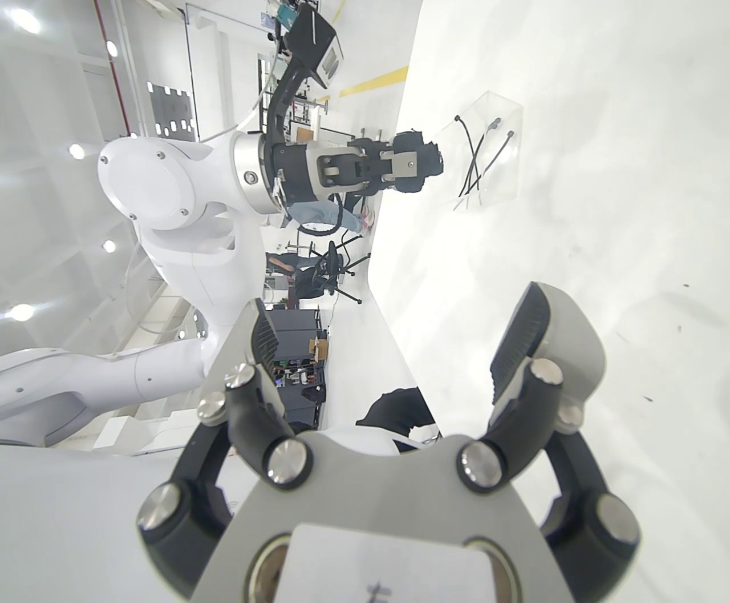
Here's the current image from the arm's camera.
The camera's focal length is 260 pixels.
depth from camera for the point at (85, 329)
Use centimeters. 430 centimeters
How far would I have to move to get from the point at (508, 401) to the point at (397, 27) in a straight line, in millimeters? 3089 millimeters
